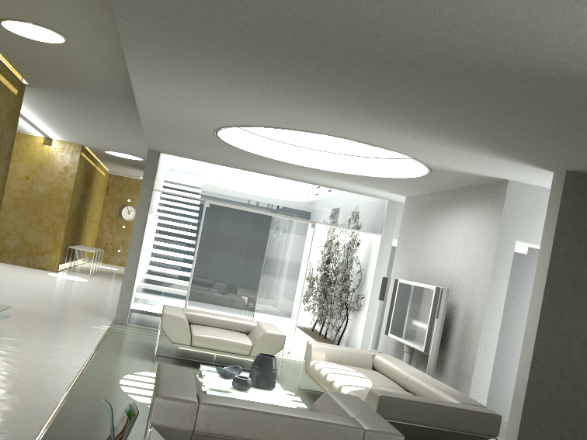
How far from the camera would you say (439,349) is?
320 inches

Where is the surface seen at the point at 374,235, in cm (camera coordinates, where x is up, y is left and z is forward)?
(-26, -135, 1155)

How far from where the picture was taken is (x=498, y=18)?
10.4 feet

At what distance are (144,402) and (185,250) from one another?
4882 millimetres

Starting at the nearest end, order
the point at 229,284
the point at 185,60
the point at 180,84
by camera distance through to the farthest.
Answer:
the point at 185,60 → the point at 180,84 → the point at 229,284

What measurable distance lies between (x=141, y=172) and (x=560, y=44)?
19890 millimetres

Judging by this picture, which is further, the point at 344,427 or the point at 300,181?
the point at 300,181

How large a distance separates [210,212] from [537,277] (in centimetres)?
558

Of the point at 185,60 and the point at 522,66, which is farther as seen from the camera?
the point at 185,60

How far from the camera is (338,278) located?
1228cm

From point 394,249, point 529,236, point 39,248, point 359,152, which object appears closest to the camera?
point 529,236

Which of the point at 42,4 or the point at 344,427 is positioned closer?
the point at 344,427

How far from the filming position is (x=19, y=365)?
6294 millimetres

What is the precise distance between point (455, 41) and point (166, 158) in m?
7.58

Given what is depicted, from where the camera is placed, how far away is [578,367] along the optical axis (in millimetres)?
6254

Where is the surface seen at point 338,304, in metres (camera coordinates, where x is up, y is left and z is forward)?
(-1.38, -0.74, 11.26)

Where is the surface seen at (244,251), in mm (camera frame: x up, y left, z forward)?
(-498, 760, 10735)

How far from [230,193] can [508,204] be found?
4744 millimetres

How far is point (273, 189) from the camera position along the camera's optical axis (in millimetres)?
10883

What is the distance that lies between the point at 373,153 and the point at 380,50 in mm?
4921

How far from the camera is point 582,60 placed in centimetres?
350

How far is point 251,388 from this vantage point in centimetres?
641

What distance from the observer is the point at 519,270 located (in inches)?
294
